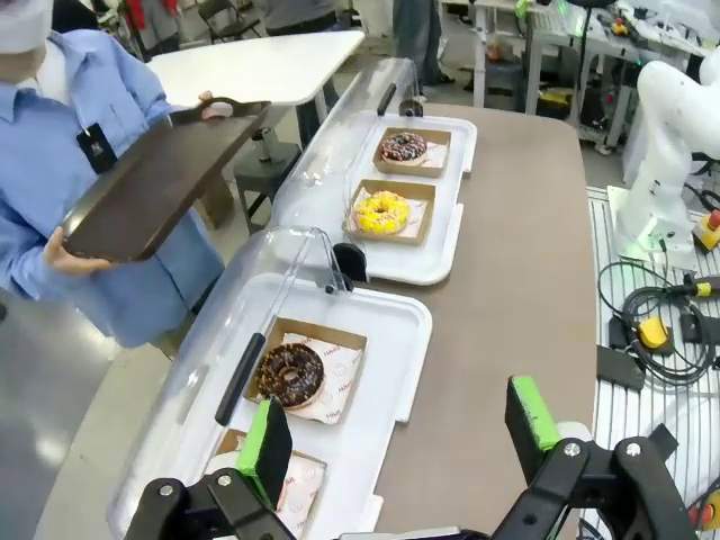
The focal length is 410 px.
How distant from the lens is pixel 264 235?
1.580 feet

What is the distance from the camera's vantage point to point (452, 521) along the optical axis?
418mm

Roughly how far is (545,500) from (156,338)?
95.0 centimetres

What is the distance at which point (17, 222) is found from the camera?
498mm

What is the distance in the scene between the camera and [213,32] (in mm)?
3211

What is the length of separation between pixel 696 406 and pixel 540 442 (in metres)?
0.77

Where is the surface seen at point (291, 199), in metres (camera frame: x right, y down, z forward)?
(-0.090, -0.102, 0.538)

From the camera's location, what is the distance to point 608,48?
5.121 feet

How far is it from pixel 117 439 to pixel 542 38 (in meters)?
2.67

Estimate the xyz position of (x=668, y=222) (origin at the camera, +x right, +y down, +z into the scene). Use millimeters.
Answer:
(679, -116, 704)

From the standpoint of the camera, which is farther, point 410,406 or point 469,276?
point 469,276

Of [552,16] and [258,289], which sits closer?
[258,289]

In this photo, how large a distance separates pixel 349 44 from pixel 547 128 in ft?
2.66

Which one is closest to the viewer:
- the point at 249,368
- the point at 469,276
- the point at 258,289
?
the point at 249,368

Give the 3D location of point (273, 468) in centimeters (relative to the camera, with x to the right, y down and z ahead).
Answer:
(-2.8, 6.5, 12.4)

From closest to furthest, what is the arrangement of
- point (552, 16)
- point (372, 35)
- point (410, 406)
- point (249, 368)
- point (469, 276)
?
point (249, 368), point (410, 406), point (469, 276), point (552, 16), point (372, 35)

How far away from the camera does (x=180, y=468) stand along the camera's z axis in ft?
1.05

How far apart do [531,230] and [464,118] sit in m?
0.37

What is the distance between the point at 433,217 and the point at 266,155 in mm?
1195

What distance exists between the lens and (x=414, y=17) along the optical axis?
2143mm

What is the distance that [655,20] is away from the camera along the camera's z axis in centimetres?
151.5

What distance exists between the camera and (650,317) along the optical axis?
26.51 inches

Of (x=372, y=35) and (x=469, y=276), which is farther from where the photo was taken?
(x=372, y=35)
